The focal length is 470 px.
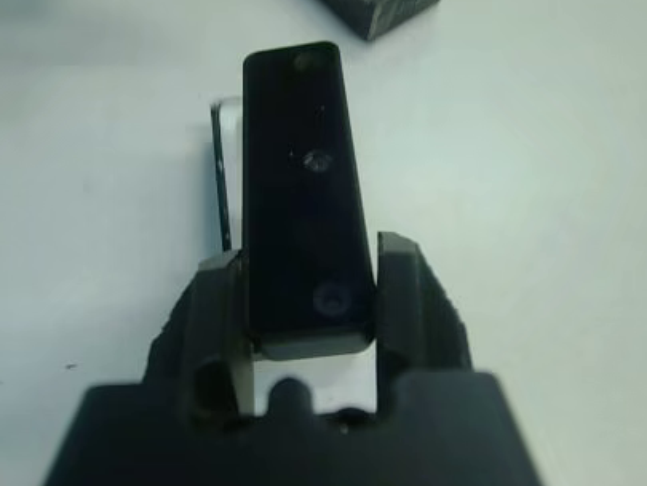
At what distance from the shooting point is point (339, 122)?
12.9cm

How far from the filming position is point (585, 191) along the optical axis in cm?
22.3

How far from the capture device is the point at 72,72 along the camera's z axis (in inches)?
8.92

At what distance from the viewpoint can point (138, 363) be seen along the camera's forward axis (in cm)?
17.4

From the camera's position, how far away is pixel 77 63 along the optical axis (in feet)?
0.75

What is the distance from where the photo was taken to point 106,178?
8.06 inches

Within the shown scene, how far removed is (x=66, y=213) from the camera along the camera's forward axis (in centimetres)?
19.6

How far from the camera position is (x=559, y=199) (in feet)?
0.72

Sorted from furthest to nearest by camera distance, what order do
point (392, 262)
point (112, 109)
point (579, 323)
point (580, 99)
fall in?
point (580, 99) → point (112, 109) → point (579, 323) → point (392, 262)

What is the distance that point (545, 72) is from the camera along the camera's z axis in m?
0.25

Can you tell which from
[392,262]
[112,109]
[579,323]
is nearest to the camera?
[392,262]

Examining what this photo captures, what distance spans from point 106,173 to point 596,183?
222 millimetres

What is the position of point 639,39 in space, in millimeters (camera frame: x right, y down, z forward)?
(170, -109, 267)

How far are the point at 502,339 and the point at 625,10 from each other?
21.0cm

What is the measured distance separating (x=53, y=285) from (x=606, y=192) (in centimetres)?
24.3

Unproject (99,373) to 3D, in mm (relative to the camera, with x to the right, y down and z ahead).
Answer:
(-83, 48, 171)

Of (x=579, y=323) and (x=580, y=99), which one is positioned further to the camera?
(x=580, y=99)

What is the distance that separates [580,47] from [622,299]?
0.457 feet

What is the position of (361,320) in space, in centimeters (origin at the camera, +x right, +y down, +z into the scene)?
(0.8, 1.7, 10.4)

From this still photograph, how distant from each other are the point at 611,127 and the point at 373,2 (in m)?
0.13

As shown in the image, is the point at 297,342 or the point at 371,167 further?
the point at 371,167

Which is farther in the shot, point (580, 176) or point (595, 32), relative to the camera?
point (595, 32)

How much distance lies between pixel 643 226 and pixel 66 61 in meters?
0.28
